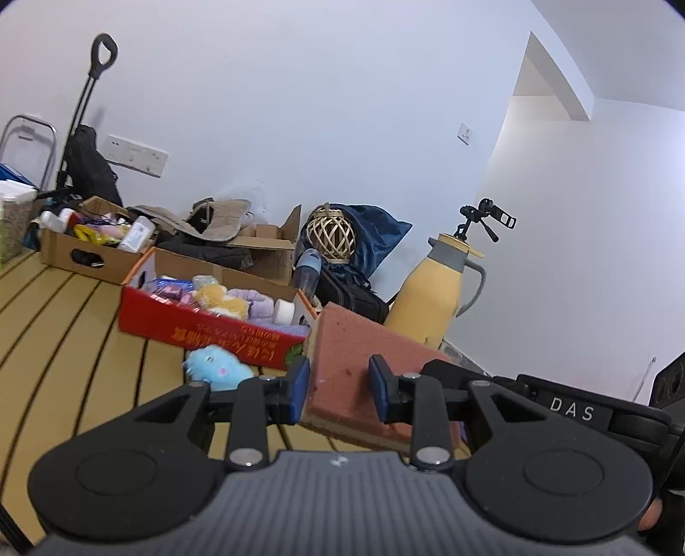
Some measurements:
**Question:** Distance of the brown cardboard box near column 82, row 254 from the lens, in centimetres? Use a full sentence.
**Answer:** In this image, the depth of the brown cardboard box near column 82, row 254 is roughly 42.7 cm.

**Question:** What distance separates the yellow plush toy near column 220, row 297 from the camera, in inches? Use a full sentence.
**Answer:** The distance from the camera to the yellow plush toy near column 220, row 297 is 19.7 in.

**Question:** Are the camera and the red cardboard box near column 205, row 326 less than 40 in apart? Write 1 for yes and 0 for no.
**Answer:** 1

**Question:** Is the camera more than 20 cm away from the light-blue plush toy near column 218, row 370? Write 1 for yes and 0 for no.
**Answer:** 1

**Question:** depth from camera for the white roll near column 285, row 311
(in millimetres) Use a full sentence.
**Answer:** The depth of the white roll near column 285, row 311 is 588 mm.

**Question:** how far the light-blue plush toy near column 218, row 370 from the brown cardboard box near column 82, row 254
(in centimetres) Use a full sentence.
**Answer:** The light-blue plush toy near column 218, row 370 and the brown cardboard box near column 82, row 254 are 35.6 cm apart.

